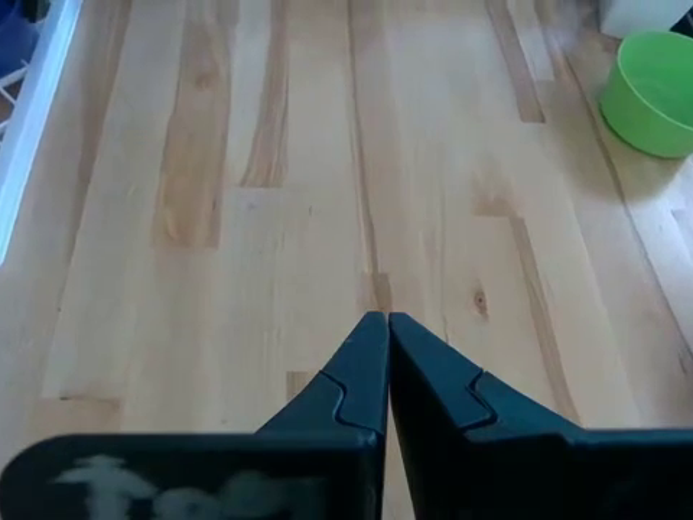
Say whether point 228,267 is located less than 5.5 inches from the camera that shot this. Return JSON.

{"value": false}

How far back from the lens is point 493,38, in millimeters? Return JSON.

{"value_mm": 442}

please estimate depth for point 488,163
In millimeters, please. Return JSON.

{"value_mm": 369}

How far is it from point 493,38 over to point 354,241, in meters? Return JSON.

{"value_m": 0.269}

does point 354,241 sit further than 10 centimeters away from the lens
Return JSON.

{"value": true}

